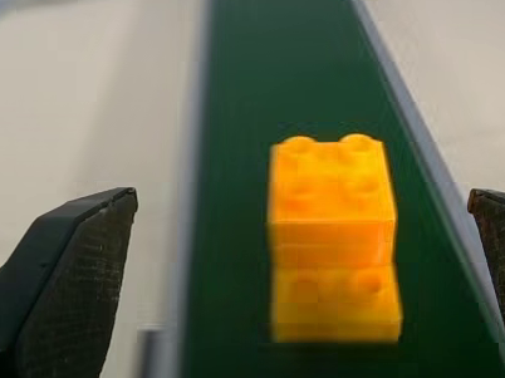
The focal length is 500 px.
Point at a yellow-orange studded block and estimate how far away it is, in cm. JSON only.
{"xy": [334, 204], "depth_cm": 10.6}
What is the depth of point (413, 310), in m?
0.12
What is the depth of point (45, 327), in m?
0.06
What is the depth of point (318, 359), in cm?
11.5
